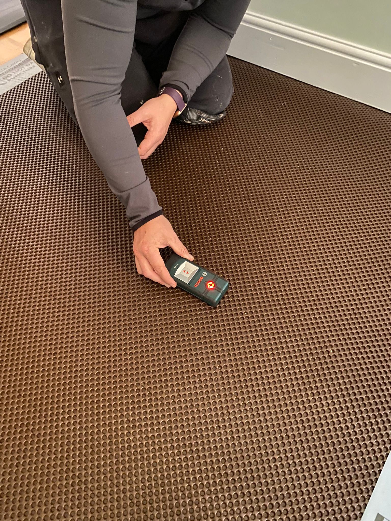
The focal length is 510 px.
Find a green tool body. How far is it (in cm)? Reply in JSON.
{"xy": [197, 279], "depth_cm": 99.4}
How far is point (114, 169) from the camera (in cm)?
91.2
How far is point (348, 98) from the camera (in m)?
1.325
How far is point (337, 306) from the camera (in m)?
1.013
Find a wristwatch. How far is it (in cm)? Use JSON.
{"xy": [175, 98], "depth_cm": 107.9}
